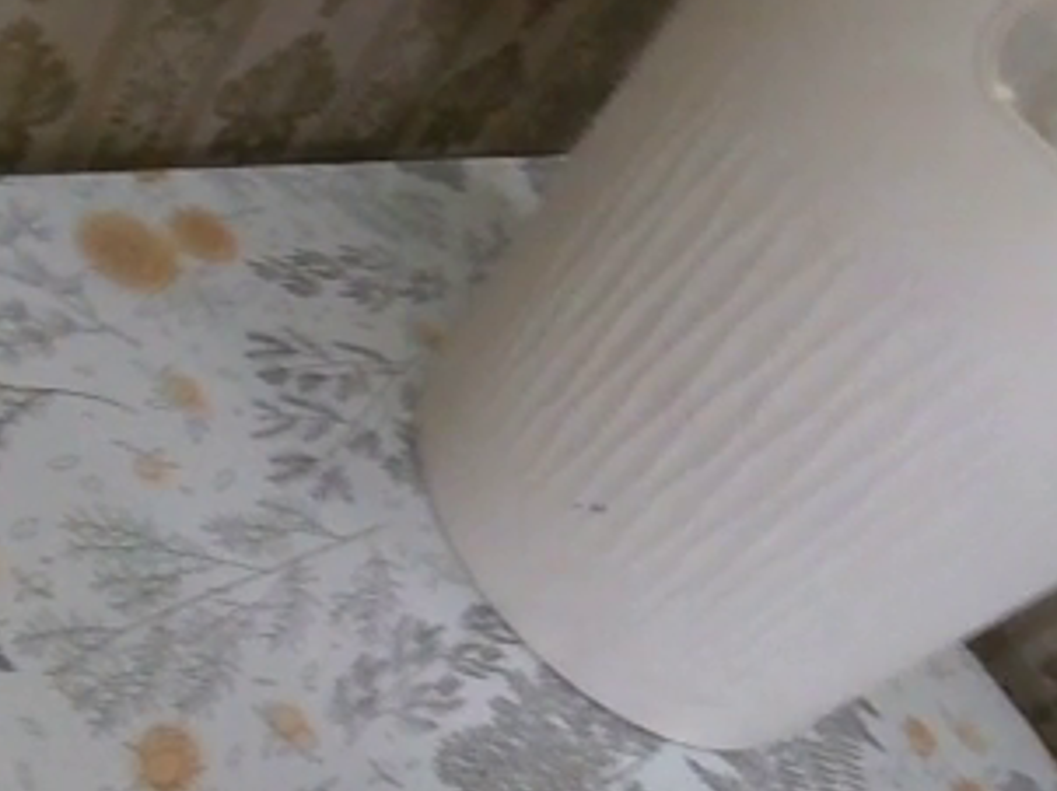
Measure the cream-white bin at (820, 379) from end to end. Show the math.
Real size ≈ 22.1 cm
Edge pixels: (640, 66), (987, 625)
Size in pixels = √((987 - 640)² + (625 - 66)²) = 658 px
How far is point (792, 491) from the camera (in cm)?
41.6
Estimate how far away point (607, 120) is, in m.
0.460
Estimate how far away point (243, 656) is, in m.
0.428
